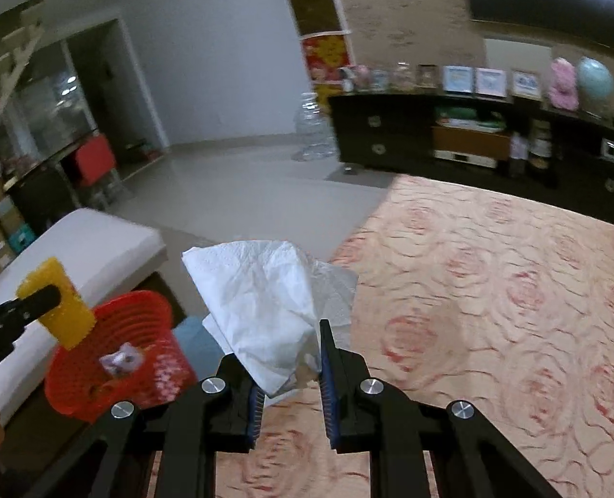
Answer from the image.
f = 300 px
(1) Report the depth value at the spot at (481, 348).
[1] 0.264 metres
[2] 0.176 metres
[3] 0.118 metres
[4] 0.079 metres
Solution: 1
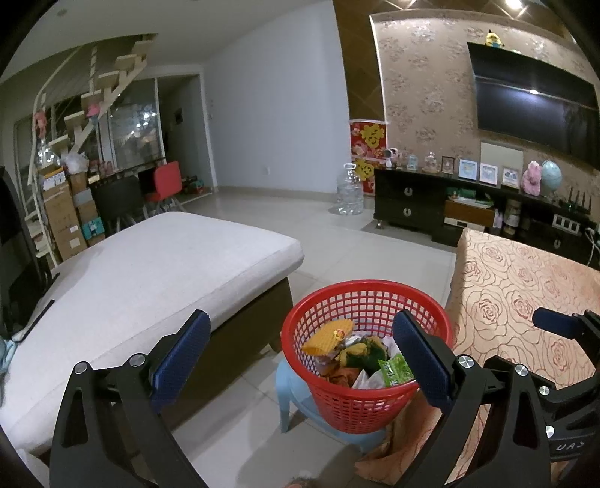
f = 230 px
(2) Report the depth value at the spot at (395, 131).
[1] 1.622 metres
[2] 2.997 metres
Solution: 1
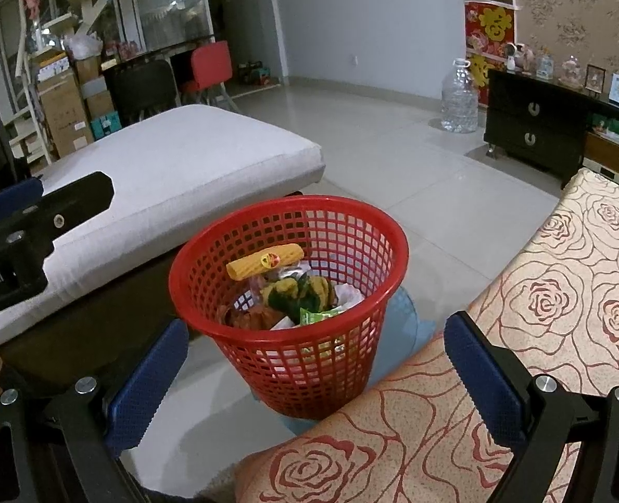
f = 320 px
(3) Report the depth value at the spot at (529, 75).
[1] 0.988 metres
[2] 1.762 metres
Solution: 1
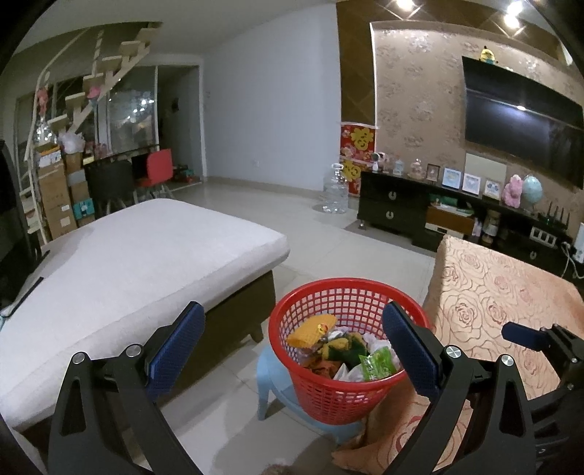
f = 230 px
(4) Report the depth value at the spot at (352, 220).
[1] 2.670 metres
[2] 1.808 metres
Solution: 2
